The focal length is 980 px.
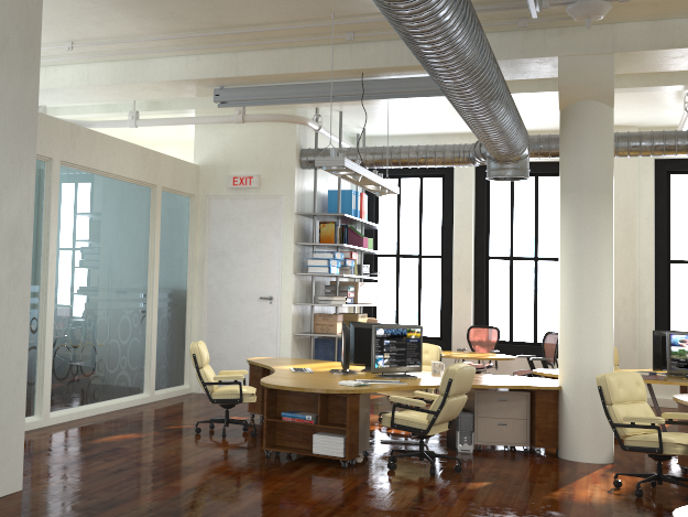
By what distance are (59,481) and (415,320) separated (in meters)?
16.7

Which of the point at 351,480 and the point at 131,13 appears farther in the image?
the point at 131,13

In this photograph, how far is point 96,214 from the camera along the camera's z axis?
1189cm

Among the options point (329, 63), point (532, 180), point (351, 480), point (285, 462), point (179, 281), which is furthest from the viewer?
point (532, 180)

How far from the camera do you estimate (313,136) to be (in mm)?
15679

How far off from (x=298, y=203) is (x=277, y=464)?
20.4 feet

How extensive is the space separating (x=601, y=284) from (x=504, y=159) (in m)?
2.43

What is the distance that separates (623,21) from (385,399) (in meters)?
7.14

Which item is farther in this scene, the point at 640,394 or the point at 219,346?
the point at 219,346

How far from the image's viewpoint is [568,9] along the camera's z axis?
379 inches

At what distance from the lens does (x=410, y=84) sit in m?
11.6

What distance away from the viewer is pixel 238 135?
49.0 ft

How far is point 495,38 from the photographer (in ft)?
35.8

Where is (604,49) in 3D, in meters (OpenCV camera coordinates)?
(2.57, -2.13, 10.68)

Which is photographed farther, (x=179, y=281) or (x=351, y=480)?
(x=179, y=281)

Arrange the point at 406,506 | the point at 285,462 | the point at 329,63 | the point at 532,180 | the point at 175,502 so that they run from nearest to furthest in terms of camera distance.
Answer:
the point at 175,502
the point at 406,506
the point at 285,462
the point at 329,63
the point at 532,180

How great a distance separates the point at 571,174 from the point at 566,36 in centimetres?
143

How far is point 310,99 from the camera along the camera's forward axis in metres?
11.9

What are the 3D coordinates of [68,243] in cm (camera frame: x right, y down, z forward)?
(-321, -17, 1121)

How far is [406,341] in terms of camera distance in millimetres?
11157

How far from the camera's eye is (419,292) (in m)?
18.3

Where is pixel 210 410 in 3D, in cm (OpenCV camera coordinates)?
(-174, 202, 1298)

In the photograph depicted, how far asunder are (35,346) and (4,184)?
3922 millimetres
